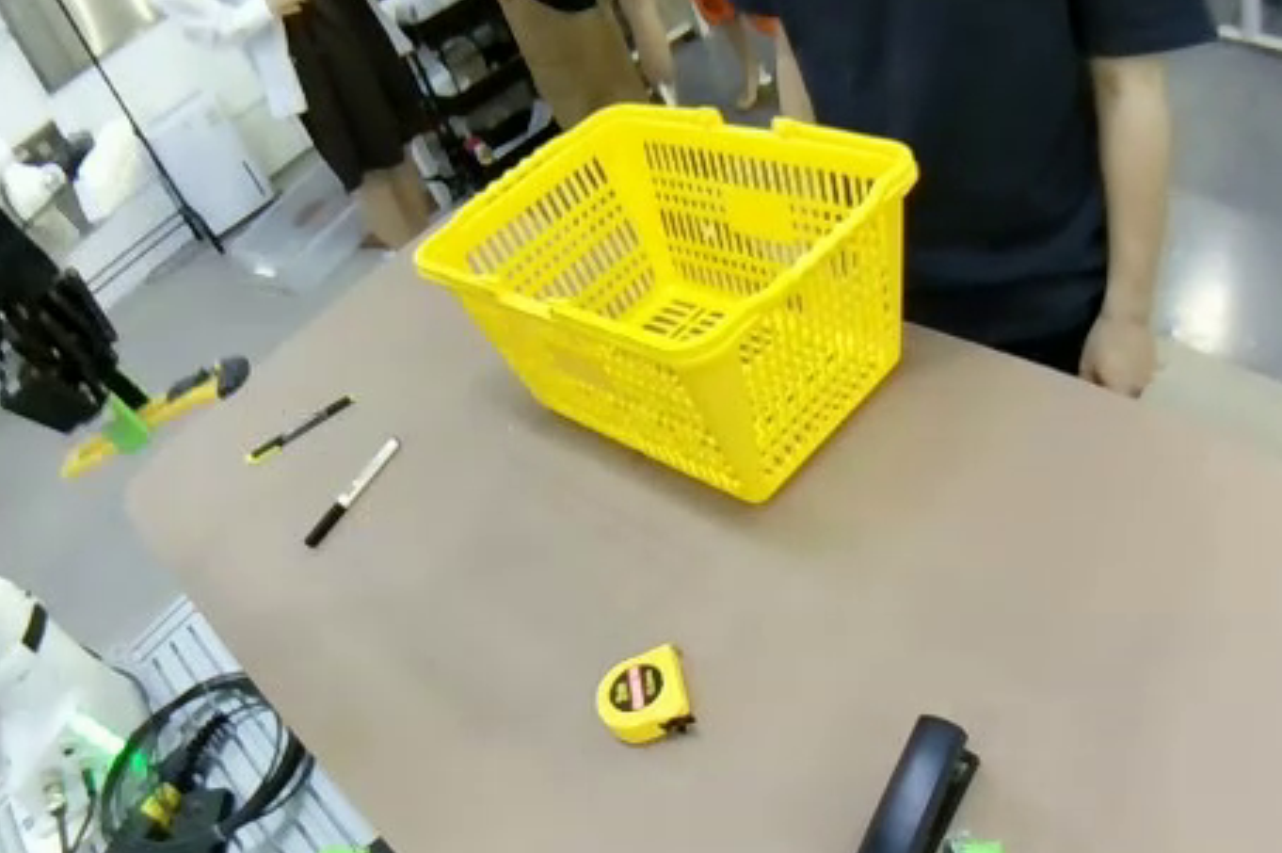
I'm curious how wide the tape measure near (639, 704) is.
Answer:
2.3 inches
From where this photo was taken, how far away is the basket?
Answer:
38.0 inches
